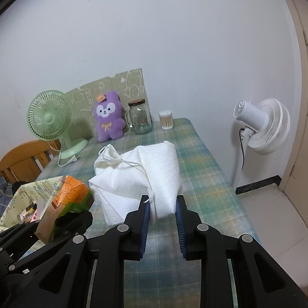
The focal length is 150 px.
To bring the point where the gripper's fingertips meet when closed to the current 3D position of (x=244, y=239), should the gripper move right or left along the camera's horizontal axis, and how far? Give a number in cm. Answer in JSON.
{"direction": "right", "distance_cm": 3.9}

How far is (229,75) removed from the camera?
58.4 centimetres

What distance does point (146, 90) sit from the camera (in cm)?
63.2

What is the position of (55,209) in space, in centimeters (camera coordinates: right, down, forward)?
(-8.5, 4.6, 9.8)

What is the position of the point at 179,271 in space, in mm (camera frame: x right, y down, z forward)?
(36, 172, 161)

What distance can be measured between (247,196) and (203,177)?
992 mm

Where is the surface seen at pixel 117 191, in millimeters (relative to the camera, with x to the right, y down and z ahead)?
(-32, 32, 122)

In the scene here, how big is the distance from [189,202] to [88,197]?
205 mm

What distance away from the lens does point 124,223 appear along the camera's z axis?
0.265 ft

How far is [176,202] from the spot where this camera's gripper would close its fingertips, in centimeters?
2.3

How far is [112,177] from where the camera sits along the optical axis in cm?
12.4

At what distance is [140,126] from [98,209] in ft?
1.25

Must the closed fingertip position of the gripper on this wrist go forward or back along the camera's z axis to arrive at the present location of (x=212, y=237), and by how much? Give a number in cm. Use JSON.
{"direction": "back", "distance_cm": 6.4}

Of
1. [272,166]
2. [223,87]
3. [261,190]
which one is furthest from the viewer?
[261,190]

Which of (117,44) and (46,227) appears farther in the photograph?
(117,44)

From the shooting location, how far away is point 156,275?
0.16 metres

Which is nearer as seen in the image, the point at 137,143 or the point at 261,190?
the point at 137,143

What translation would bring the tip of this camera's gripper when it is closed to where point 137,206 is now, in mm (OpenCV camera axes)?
(-23, 0, -8)

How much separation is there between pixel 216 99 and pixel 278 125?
0.34 m

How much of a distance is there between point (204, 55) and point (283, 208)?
1233 millimetres

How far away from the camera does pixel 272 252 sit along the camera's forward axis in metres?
0.55

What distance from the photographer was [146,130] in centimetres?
60.9

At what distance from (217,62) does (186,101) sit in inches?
10.32

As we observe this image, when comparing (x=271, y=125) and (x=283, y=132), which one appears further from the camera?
(x=271, y=125)

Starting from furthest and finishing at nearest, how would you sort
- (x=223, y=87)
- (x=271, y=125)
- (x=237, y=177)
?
1. (x=237, y=177)
2. (x=223, y=87)
3. (x=271, y=125)

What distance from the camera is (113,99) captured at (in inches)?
23.80

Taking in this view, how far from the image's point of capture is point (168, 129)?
1.976 feet
